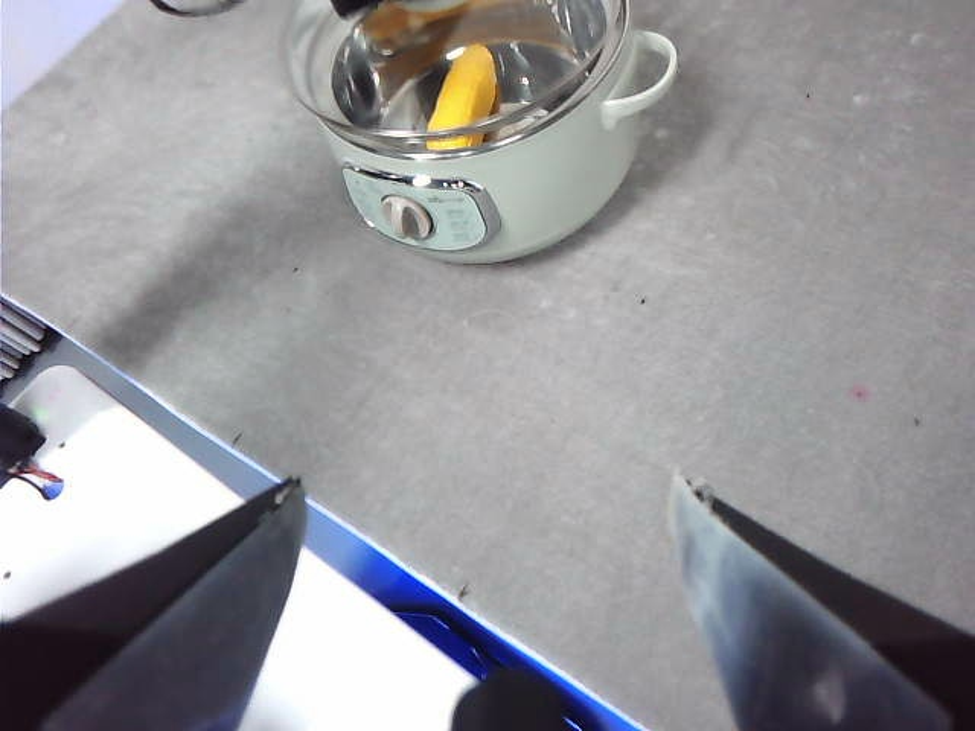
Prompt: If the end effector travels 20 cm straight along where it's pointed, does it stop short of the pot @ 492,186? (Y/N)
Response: Y

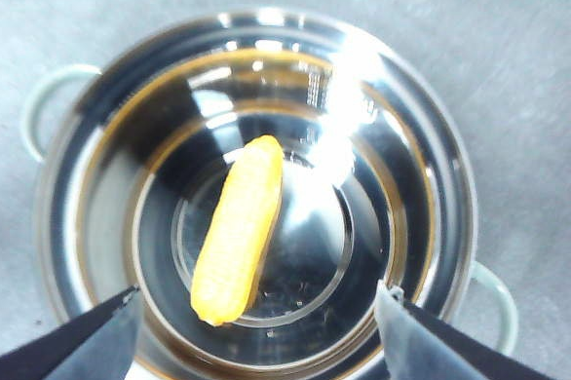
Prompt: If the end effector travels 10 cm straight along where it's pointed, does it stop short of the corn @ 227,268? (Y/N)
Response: Y

